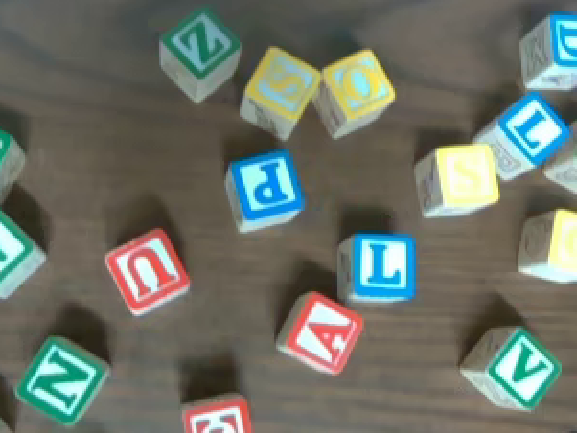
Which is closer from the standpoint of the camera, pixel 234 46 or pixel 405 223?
pixel 234 46

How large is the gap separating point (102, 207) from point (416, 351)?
0.588ft

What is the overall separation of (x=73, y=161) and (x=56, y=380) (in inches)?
4.43

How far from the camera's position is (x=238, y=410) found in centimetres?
27.6

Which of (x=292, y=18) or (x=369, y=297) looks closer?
(x=369, y=297)

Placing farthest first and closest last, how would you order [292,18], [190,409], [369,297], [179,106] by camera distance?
[292,18] → [179,106] → [369,297] → [190,409]

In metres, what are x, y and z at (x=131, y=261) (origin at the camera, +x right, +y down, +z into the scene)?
(-0.072, 0.021, 0.280)

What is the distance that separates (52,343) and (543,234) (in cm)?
25.0

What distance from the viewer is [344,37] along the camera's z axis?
357mm

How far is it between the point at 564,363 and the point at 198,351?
0.198 metres

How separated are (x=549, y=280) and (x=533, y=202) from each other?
44 mm

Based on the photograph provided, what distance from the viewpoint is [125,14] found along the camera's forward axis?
33.6 cm

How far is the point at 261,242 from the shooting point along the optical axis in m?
0.324

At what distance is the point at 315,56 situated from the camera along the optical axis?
35.2cm

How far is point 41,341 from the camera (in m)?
0.293

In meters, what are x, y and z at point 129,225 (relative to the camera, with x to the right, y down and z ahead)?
(-0.082, 0.005, 0.313)

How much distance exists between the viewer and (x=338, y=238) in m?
0.333

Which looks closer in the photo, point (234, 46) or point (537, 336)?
point (234, 46)

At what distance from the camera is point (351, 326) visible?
0.294 metres

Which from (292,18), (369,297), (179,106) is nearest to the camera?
(369,297)

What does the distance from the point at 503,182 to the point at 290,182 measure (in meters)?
0.131

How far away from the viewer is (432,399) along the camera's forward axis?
1.066 ft

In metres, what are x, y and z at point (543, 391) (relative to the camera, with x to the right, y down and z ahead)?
(0.123, 0.085, 0.306)
